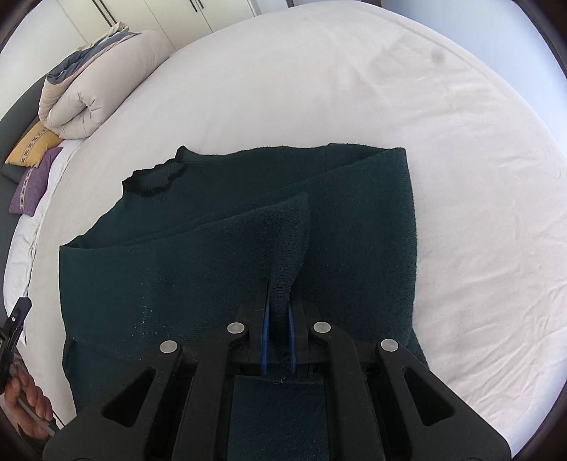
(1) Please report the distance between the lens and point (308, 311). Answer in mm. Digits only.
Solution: 94
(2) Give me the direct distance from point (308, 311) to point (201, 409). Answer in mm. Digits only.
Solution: 65
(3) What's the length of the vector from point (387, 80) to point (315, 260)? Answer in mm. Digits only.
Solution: 260
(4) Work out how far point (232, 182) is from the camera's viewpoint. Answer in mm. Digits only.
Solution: 201
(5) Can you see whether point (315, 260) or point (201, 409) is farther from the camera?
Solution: point (315, 260)
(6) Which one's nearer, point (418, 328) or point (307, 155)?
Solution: point (418, 328)
